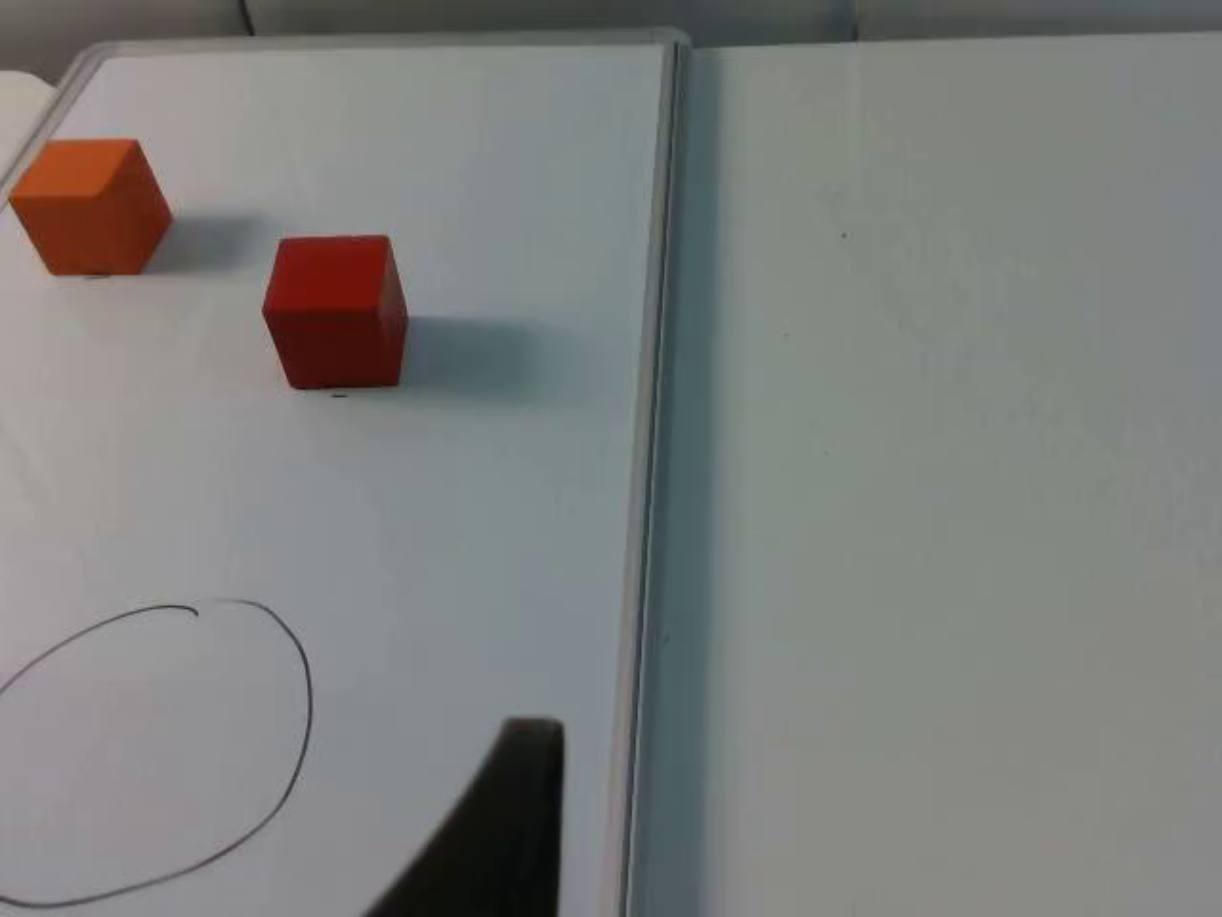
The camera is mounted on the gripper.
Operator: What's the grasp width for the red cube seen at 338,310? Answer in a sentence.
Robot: The physical width of the red cube seen at 338,310 comes out to 67 millimetres.
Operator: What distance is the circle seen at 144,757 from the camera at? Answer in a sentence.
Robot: The circle seen at 144,757 appears at a camera distance of 428 millimetres.
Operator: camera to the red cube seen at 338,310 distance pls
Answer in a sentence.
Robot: The distance between the lens and the red cube seen at 338,310 is 504 millimetres.
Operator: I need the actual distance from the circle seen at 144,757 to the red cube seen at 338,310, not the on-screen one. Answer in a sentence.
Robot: The real-world distance between the circle seen at 144,757 and the red cube seen at 338,310 is approximately 198 millimetres.
